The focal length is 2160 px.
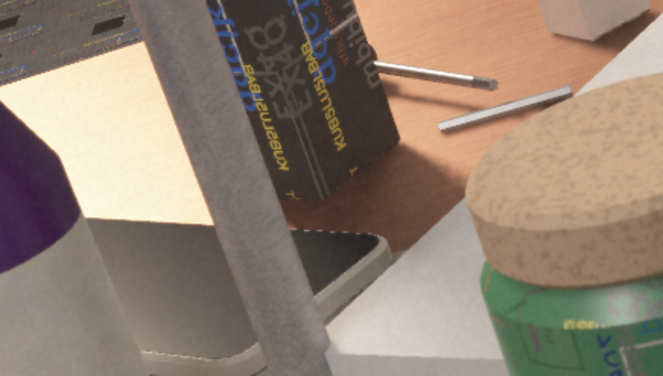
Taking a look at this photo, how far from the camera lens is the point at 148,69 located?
0.91 meters

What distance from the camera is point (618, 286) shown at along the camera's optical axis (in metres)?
0.37

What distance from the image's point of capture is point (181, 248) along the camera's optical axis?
683mm

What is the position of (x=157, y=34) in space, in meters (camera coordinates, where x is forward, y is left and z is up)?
(0.531, 0.043, 0.038)

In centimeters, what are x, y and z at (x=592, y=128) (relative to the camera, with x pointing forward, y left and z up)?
(39.9, -4.8, 1.1)

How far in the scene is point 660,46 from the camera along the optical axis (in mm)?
691

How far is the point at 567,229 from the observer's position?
36.7cm

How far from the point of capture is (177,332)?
62.5 cm

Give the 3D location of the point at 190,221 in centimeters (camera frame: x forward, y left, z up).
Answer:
(73.3, 4.8, -1.1)

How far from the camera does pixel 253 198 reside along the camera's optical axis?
21.54 inches

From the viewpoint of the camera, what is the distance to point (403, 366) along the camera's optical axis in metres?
0.55

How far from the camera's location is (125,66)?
3.039 feet
